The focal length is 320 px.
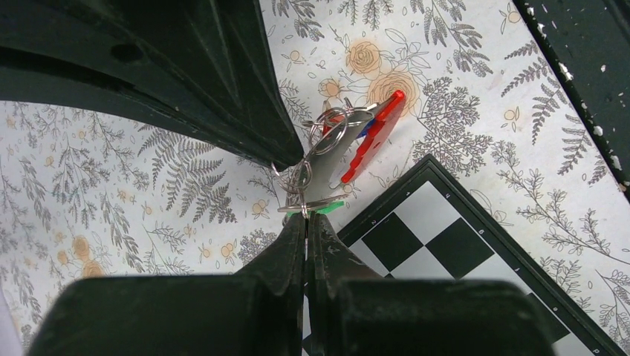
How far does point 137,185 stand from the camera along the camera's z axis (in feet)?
1.196

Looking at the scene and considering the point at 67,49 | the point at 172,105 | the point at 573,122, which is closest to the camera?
the point at 67,49

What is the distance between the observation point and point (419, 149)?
266 mm

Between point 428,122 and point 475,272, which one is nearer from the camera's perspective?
point 475,272

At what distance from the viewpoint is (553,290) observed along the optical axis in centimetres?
22.1

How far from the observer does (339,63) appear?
0.283m

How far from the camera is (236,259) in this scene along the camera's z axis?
1.077 ft

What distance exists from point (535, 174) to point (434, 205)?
7.9 centimetres

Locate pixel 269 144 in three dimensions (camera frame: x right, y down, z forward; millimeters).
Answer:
(-19, -15, 131)

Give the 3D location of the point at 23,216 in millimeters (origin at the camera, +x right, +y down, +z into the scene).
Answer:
(-401, 49, 432)

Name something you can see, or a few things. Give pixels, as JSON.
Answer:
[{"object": "keys", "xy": [327, 207]}, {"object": "red keyring", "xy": [368, 141]}]

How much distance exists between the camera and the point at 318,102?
11.47 inches

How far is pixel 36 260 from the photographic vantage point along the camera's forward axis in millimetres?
429

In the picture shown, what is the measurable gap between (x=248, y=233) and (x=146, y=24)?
0.247m

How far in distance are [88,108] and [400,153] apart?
22.2cm

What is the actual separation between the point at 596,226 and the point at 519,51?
0.462 feet

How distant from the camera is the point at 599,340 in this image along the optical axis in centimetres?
21.5

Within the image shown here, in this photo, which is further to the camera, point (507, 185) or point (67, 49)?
point (507, 185)
